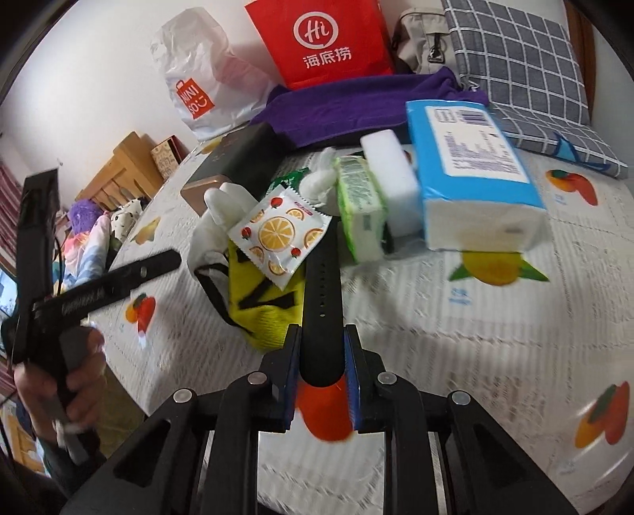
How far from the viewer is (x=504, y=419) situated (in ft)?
0.31

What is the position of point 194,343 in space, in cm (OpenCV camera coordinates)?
(-11.8, 6.8, 19.5)

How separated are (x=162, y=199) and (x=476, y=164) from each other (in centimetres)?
51.2

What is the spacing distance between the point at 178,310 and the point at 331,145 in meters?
0.27

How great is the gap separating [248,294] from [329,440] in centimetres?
11.6

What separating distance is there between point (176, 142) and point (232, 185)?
828 millimetres

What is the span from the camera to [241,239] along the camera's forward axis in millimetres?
181

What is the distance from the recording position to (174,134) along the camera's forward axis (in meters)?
0.69

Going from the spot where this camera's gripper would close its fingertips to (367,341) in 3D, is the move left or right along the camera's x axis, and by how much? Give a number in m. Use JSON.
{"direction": "right", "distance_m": 0.029}

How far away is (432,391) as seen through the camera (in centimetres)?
12.3

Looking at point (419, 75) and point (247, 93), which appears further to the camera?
point (247, 93)

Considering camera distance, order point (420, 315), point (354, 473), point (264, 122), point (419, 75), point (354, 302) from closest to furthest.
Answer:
point (354, 473), point (420, 315), point (354, 302), point (264, 122), point (419, 75)

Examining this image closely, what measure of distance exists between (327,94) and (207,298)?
0.41m

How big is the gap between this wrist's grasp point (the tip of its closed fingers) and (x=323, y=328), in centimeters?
1.4

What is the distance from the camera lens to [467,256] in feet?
0.53

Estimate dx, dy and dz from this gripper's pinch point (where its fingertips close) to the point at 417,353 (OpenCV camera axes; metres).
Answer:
(0.059, 0.017, 0.010)

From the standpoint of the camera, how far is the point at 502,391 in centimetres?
10.6

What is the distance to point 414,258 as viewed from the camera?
0.571 ft

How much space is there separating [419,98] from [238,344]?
417 mm

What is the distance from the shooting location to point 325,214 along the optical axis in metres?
0.17

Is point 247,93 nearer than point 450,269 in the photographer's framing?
No

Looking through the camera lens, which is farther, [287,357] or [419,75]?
[419,75]

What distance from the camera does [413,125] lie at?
0.17m

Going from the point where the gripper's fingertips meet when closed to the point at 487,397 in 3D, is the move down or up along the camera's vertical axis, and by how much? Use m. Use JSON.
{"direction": "down", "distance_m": 0.041}

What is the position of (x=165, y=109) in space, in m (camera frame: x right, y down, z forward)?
(-0.557, -0.568, 0.594)

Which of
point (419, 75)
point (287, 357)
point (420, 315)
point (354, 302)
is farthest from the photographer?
point (419, 75)

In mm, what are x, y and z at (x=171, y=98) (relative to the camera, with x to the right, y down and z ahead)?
(-371, -421, 404)
